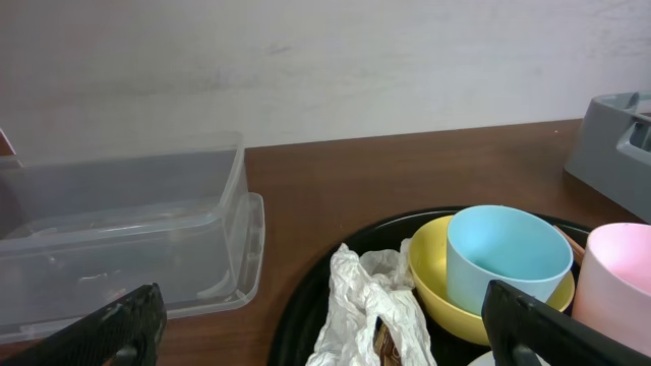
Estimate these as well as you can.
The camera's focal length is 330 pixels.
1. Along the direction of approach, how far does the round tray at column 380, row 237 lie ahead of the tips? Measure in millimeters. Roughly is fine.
227mm.
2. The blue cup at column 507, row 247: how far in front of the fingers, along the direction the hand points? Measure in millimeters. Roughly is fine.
145mm.
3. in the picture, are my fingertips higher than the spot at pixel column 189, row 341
Yes.
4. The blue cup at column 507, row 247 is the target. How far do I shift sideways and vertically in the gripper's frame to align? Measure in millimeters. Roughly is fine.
Right 146mm, down 91mm.
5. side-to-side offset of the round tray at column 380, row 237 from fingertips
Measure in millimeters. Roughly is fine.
Right 59mm.
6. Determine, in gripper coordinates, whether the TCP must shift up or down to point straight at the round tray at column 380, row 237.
Down.
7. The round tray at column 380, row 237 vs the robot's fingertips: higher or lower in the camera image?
Higher.
